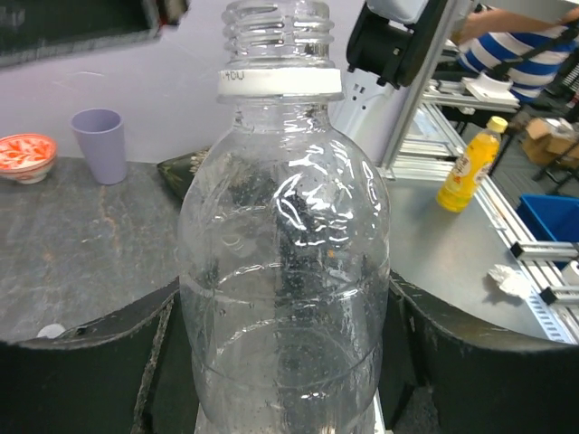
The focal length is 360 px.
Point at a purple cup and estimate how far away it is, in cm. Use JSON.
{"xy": [97, 127], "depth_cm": 66.8}
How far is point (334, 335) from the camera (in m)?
0.083
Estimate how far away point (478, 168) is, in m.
0.728
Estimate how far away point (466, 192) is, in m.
0.766
